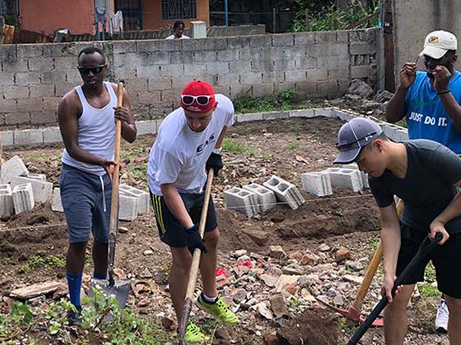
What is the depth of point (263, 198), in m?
6.527
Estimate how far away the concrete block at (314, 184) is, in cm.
689.1
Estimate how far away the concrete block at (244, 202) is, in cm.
646.1
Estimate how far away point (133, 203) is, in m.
6.320
